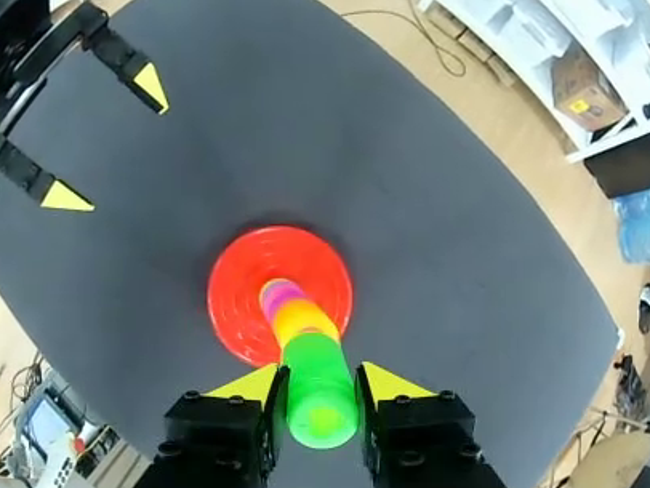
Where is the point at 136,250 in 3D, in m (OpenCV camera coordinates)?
(-0.233, 0.008, 0.374)

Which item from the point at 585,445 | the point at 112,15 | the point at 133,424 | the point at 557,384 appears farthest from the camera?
the point at 585,445

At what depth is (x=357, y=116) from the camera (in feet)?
1.449

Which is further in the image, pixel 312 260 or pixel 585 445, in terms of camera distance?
pixel 585 445

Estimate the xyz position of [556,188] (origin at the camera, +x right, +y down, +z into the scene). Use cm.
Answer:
(112.6, -27.7, 136.0)

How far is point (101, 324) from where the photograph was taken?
356 millimetres

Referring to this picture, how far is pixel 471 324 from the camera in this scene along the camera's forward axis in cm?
44.5

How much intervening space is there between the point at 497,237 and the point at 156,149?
49.7 centimetres

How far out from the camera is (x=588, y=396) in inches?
19.29

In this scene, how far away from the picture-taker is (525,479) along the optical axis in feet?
1.470

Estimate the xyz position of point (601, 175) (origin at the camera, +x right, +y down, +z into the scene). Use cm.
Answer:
(148.9, -37.8, 135.5)

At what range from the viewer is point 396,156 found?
446 millimetres

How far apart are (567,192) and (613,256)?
53.8cm

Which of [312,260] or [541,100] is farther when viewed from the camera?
[541,100]

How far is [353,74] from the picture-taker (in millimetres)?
446

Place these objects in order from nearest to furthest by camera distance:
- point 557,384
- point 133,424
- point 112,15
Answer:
point 133,424 < point 112,15 < point 557,384

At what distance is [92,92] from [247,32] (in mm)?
249

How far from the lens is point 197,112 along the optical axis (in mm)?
402

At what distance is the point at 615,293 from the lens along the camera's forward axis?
4.551ft

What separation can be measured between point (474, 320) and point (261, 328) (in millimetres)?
297

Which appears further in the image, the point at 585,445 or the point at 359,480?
the point at 585,445

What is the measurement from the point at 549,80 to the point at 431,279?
151.8 centimetres

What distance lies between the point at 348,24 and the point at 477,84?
118.8cm
